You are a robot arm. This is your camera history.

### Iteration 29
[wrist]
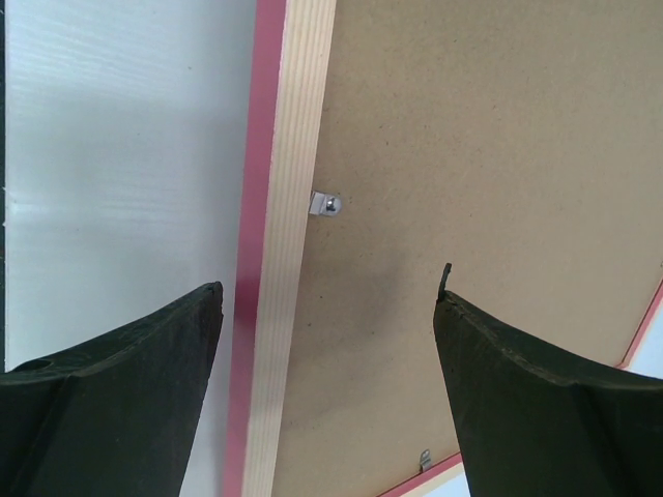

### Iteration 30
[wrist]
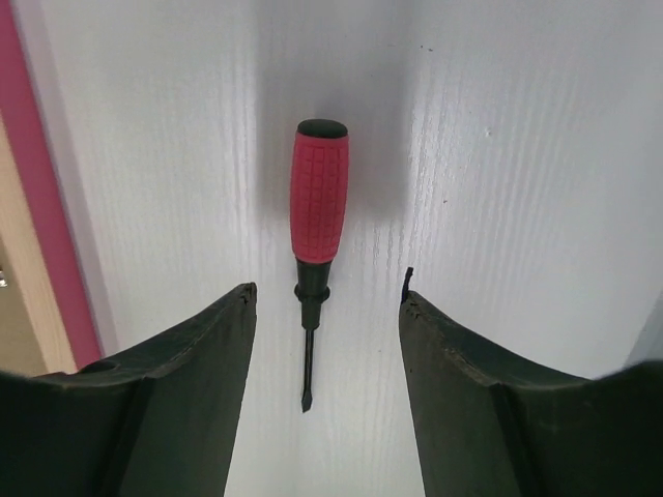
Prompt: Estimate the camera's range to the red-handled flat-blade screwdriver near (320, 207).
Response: 146 mm

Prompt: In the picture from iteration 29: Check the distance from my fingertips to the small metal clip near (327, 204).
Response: 35 mm

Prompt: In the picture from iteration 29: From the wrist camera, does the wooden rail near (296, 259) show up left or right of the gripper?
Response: left

